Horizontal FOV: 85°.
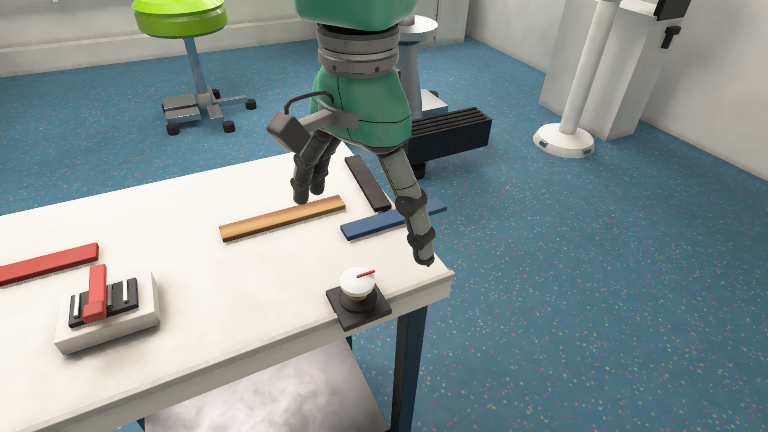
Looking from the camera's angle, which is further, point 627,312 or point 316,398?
point 627,312

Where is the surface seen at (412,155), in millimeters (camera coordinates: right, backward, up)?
(142, -2100, 301)

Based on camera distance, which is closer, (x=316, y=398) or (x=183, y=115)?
(x=316, y=398)

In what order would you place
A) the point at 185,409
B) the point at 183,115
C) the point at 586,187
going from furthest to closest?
the point at 183,115
the point at 586,187
the point at 185,409

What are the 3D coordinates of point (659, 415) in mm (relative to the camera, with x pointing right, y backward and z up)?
(843, -1291, -611)

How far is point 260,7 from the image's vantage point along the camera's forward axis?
12.464ft

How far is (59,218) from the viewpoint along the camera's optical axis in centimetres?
70.9

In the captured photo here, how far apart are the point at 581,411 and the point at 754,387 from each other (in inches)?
23.67

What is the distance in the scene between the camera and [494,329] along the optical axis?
1.522 meters

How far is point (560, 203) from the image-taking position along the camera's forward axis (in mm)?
2113

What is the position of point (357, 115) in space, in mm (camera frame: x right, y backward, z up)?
(-19, -310, 74)

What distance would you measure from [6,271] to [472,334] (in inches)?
50.74

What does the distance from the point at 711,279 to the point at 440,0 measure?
3.028 meters

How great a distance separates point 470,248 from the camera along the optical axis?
1.847m

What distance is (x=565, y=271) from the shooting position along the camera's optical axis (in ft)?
5.747

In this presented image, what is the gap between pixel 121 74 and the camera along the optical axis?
328.7cm

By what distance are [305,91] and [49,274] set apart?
2690 millimetres

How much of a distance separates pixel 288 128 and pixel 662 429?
149.5cm

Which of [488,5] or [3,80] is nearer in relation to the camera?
[3,80]

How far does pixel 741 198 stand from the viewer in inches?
85.71

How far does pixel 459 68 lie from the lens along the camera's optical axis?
139.13 inches

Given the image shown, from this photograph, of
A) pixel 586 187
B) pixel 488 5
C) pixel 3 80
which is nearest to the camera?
pixel 586 187

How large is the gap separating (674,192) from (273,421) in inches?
87.69
